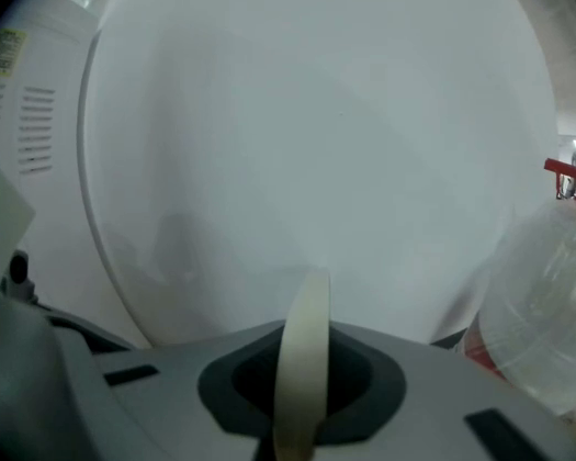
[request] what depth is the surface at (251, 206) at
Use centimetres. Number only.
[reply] 17.6
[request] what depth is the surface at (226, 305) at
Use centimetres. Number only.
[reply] 21.9
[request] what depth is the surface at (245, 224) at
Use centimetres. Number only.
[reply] 18.2
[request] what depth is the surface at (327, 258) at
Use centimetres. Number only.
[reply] 19.4
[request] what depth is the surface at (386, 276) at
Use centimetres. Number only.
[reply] 20.2
